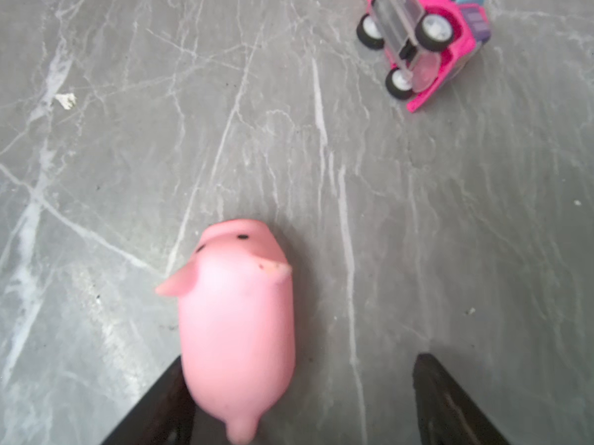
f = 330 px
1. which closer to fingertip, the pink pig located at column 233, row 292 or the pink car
pink pig
